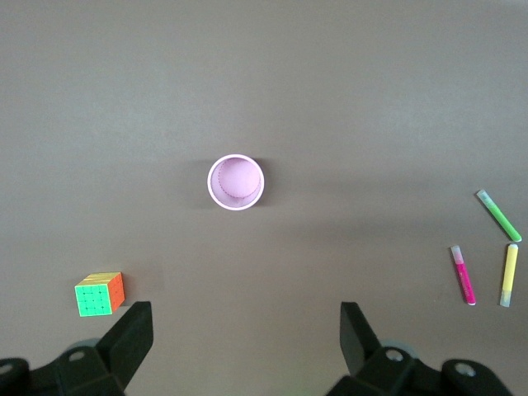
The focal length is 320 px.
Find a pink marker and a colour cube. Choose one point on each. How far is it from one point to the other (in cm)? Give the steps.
Pink marker: pixel (457, 255), depth: about 63.5 cm
Colour cube: pixel (100, 293), depth: about 57.2 cm
Difference across the image: about 68.4 cm
Depth difference = 63.5 - 57.2 = 6.3 cm
Straight-line distance = sqrt(difference across the image^2 + depth difference^2) = sqrt(68.4^2 + 6.3^2) = 68.7 cm
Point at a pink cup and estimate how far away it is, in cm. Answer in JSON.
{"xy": [235, 179], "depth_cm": 59.1}
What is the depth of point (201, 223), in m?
0.62
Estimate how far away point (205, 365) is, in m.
0.67
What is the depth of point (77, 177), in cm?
59.7
